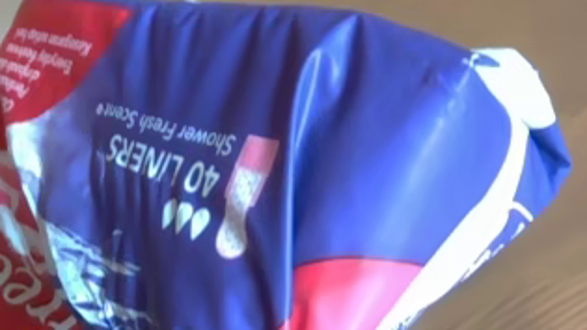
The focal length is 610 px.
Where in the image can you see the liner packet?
(232, 222)

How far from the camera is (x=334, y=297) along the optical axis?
79mm

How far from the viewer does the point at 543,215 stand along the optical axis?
2.304 ft

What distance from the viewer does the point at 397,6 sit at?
2.131ft

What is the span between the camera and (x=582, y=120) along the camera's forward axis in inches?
30.06

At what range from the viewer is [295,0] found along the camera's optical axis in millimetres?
586

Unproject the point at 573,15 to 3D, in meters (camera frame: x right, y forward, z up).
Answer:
(0.344, 0.792, 0.184)

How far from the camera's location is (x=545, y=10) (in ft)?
2.518

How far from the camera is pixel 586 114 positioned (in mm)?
769

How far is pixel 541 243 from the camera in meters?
0.693
